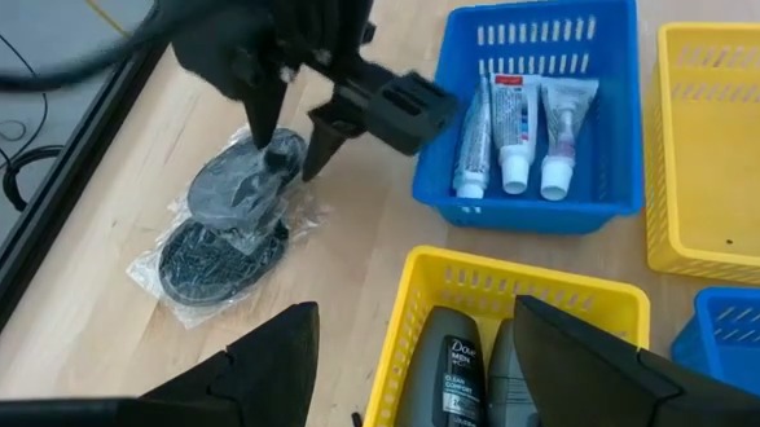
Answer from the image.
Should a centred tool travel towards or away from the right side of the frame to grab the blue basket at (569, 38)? towards
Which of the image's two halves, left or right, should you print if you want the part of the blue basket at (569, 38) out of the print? left
